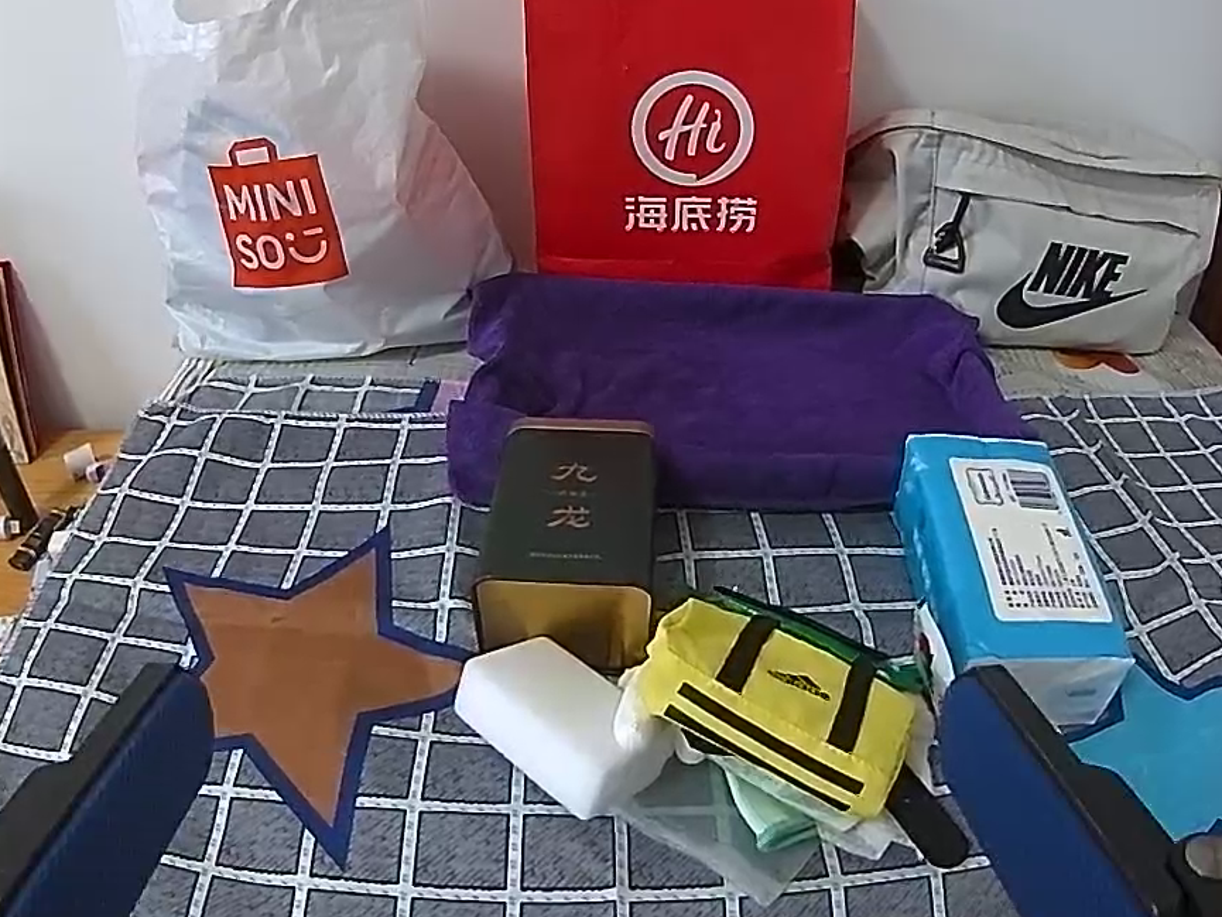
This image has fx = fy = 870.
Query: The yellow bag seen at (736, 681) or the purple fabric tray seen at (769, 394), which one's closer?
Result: the yellow bag
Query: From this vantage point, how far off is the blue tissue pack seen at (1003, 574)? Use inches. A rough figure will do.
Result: 15 in
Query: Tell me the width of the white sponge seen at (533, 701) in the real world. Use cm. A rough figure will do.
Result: 5 cm
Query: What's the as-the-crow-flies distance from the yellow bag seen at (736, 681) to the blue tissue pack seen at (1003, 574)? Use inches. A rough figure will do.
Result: 6 in
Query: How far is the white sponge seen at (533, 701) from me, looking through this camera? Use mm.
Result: 338 mm
